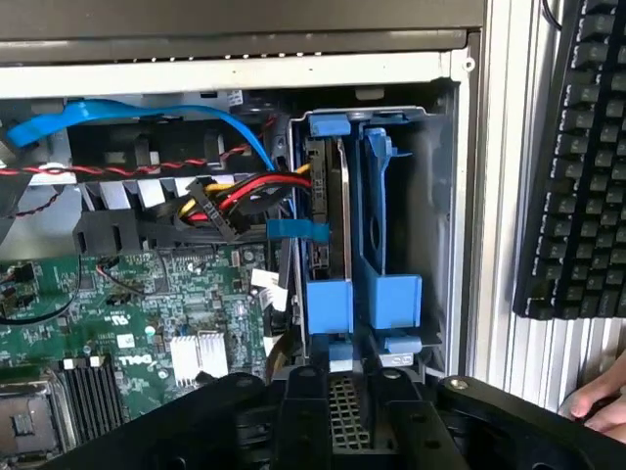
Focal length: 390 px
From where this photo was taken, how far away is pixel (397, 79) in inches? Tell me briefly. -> Pixel (397, 79) is at a depth of 6 in.
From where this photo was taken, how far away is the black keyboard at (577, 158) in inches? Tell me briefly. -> The black keyboard at (577, 158) is at a depth of 12 in.
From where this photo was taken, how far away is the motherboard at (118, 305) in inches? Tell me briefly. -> The motherboard at (118, 305) is at a depth of 12 in.
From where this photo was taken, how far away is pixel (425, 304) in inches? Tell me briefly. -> Pixel (425, 304) is at a depth of 8 in.
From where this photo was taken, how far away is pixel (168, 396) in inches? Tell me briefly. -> Pixel (168, 396) is at a depth of 13 in.
